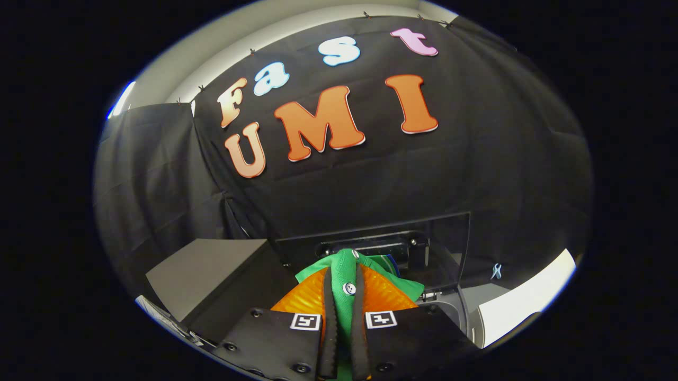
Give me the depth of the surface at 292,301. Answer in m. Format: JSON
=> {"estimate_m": 0.083}
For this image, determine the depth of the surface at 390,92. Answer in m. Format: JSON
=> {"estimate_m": 0.577}
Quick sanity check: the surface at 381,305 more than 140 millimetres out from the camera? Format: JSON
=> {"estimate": false}
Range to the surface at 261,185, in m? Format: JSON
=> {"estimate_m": 0.909}
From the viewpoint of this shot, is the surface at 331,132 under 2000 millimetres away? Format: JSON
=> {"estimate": true}
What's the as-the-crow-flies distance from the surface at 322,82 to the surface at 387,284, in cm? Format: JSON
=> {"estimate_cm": 83.3}
